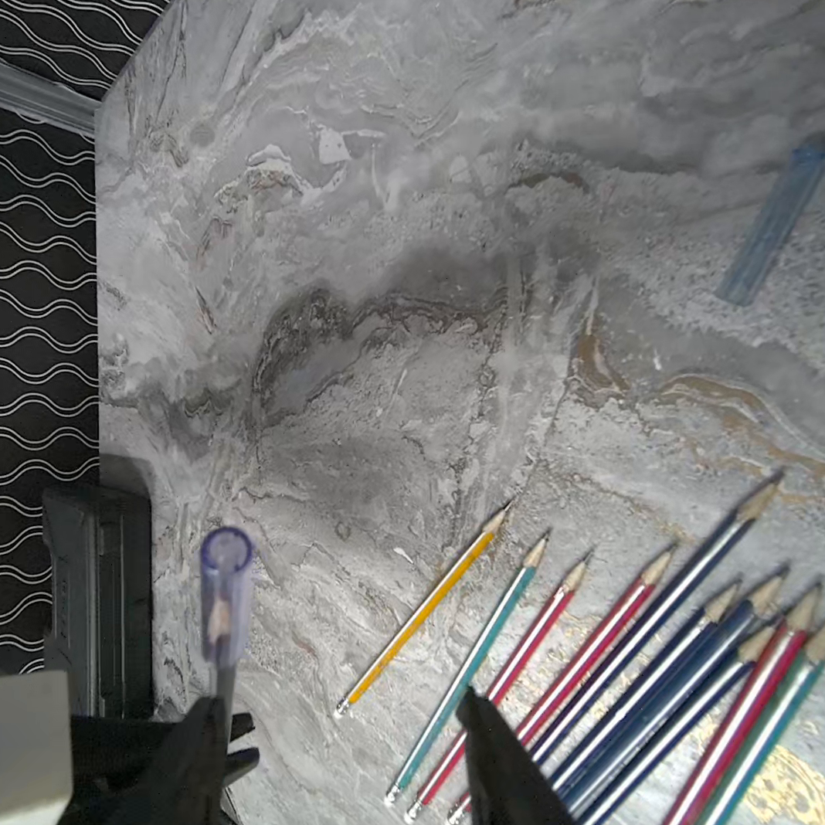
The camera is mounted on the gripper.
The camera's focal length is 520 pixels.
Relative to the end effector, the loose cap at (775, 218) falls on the right.
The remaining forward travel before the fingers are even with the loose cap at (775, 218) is 129 mm.
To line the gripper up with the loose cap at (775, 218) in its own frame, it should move 145 mm right and 70 mm up.
